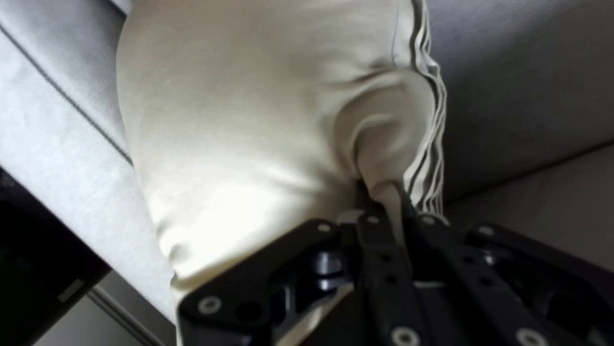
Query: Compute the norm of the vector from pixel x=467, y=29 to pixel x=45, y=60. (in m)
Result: 0.361 metres.
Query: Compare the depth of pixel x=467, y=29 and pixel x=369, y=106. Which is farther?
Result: Pixel x=467, y=29.
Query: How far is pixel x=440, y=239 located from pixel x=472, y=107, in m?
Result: 0.210 metres.
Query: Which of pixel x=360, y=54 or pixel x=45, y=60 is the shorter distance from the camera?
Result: Pixel x=360, y=54.
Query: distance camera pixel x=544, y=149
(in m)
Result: 0.287 metres.
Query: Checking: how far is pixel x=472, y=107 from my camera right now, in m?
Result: 0.287 metres.
